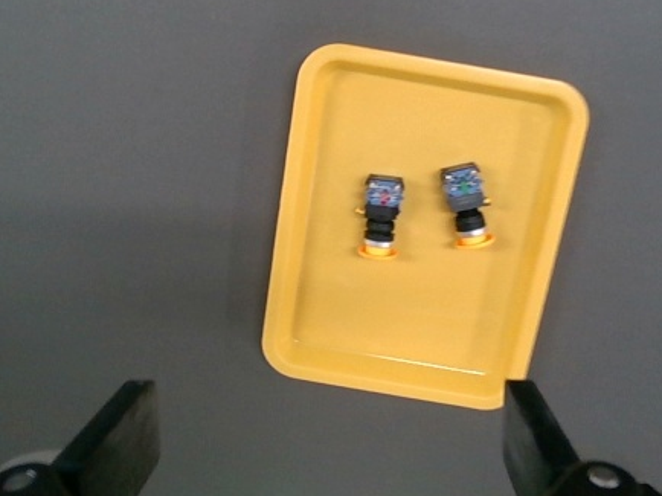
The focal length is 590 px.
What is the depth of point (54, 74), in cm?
57.4
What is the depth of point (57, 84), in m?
0.576
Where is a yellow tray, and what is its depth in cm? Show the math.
Location: (433, 324)
Edge pixels: (394, 394), (449, 63)
Size in pixels = √((449 - 394)² + (394 - 63)²) = 336 px
Real size ≈ 33.4 cm
Distance from the camera = focal length × real size / size in pixels = 590 × 33.4 / 336 = 58.6 cm
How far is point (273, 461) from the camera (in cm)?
65.6
